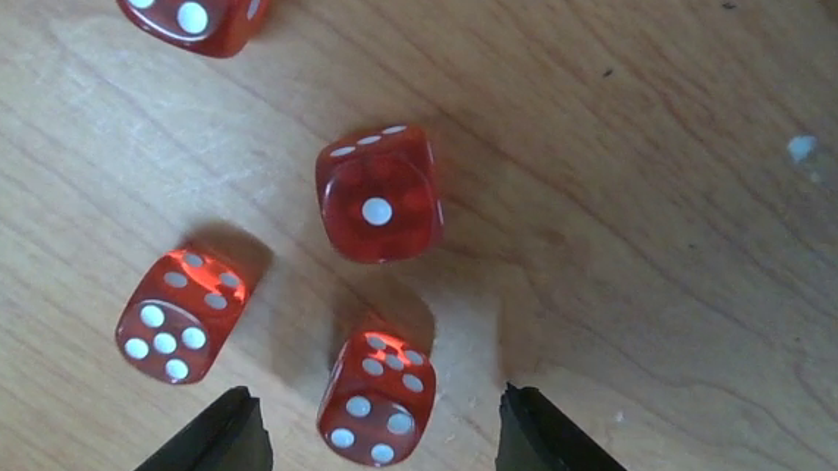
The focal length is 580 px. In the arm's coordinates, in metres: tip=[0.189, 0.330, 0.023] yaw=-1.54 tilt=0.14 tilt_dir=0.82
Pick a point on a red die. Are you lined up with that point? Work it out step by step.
Red die: at (376, 188)
Where the gripper would land: (381, 417)
Error right in the picture ≈ -0.001 m
Error up in the picture ≈ 0.041 m
Picture right, in the arm's axes = (cos(yaw), sin(yaw)) = (cos(-1.54), sin(-1.54)) = (0.031, -1.000)
Picture up, in the arm's axes = (-sin(yaw), cos(yaw)) = (1.000, 0.031)
Move = error right × picture right + error up × picture up = -0.001 × (0.031, -1.000) + 0.041 × (1.000, 0.031) = (0.041, 0.002) m
Target = tip + move = (0.189, 0.330) + (0.041, 0.002) = (0.230, 0.332) m
Length of the move = √(0.041² + 0.002²) = 0.041 m
Lined up (within 0.02 m)? 0.041 ≥ 0.02, so no
